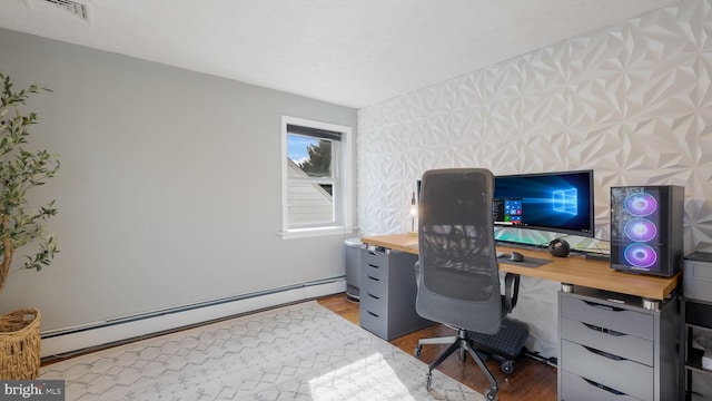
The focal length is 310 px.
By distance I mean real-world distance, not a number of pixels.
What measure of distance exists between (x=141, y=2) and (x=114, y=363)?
2.46 metres

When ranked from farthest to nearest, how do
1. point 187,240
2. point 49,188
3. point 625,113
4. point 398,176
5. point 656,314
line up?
point 398,176, point 187,240, point 49,188, point 625,113, point 656,314

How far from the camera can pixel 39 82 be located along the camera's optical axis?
2.28 m

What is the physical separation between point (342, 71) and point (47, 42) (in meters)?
2.24

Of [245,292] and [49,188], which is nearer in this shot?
[49,188]

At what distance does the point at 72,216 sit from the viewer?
241 cm

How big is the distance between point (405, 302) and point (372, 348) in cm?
48

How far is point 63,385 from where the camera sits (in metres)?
1.95

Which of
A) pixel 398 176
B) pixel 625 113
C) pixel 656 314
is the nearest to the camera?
pixel 656 314

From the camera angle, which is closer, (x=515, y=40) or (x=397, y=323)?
(x=515, y=40)

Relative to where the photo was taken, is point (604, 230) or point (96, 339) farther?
point (96, 339)

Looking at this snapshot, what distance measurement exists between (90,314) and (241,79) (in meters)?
2.43

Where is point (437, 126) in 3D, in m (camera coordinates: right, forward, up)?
(0.83, 3.13, 0.75)

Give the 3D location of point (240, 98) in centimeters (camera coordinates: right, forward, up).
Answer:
(-118, 318, 105)

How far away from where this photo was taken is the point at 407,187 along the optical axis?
3.47 meters

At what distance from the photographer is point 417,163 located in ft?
11.0

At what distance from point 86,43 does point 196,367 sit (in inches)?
102

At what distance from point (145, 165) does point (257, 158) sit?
1.01 metres

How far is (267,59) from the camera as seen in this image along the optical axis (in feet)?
8.61

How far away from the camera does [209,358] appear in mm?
2334

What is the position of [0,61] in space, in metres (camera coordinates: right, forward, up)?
(-2.50, 2.18, 0.98)

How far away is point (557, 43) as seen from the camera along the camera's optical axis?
7.43 ft

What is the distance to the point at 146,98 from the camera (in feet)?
8.81
